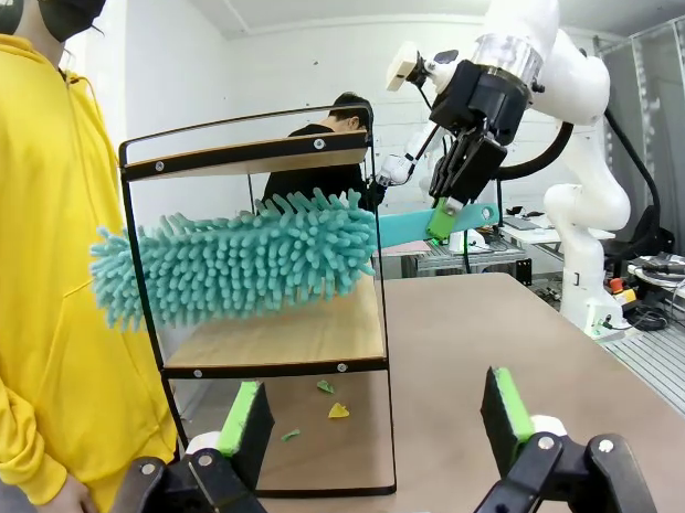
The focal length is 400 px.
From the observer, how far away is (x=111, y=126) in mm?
1686

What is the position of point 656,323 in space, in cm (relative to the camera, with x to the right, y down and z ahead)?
(88.0, 17.6, 86.1)

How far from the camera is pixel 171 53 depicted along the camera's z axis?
7.247ft

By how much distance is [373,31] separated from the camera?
10.893 feet

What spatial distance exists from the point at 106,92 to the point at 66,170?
1.622 metres

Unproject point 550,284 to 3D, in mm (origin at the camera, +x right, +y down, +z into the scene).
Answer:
(1978, 244, 3433)

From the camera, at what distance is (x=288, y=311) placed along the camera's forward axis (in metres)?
0.446

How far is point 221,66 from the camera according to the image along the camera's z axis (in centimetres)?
320.5

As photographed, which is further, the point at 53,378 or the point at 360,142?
the point at 53,378

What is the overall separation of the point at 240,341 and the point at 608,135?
166.66 inches

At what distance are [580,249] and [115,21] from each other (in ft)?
7.320

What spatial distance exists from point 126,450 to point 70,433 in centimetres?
10.0

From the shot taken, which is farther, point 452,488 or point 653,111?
point 653,111

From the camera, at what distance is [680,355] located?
2.238ft

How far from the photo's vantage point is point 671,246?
7.777 feet

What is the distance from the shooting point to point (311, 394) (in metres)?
0.562

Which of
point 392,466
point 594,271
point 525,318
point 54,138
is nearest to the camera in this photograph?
point 392,466

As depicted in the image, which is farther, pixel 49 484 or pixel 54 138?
pixel 54 138

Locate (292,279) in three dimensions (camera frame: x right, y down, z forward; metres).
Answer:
(-0.041, 0.019, 0.325)

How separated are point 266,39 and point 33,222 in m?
3.583

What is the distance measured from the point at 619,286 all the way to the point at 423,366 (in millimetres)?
788

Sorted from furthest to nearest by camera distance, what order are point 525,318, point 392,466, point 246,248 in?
point 525,318
point 392,466
point 246,248

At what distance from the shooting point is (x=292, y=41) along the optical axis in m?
3.338
